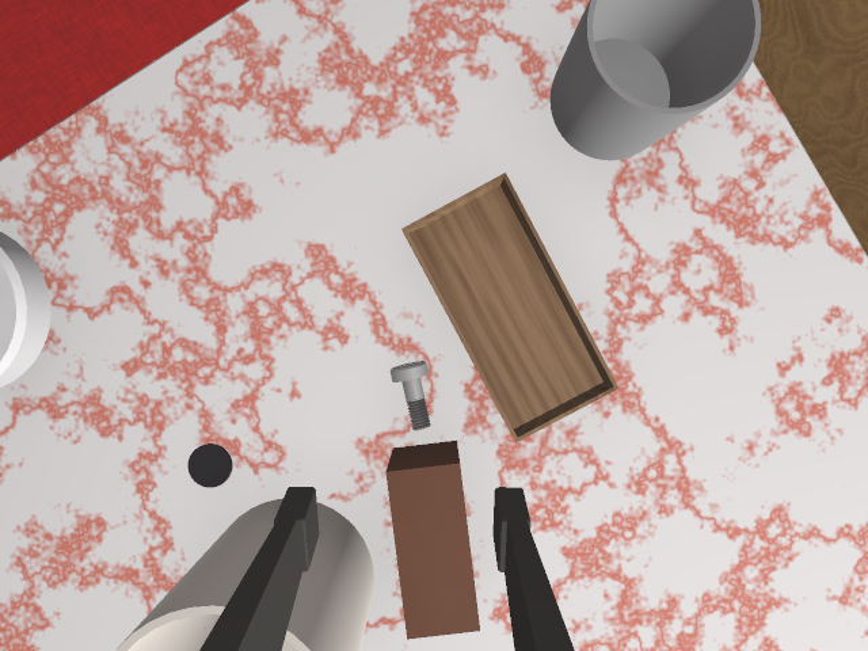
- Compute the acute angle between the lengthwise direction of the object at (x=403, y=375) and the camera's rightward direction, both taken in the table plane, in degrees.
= 78
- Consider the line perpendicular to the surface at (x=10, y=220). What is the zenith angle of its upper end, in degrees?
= 0
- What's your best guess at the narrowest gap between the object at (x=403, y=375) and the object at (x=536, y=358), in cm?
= 2.1
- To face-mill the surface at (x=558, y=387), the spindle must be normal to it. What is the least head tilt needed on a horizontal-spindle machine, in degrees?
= 90
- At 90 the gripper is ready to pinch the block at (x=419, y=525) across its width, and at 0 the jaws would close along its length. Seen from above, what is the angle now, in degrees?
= 83
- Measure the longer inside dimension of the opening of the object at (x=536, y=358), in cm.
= 11.5
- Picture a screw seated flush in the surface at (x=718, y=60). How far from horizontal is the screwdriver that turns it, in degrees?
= 1
